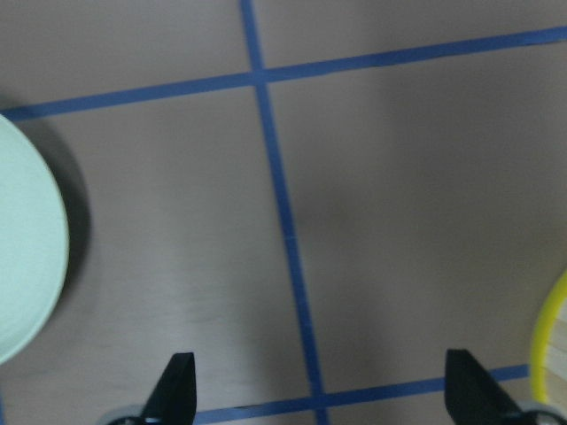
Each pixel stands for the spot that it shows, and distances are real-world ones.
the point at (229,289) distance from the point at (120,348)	9.2cm
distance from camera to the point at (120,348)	30.3cm
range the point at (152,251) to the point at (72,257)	5.9cm
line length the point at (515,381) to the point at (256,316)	19.6cm
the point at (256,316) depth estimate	30.2cm
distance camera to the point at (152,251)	30.1cm
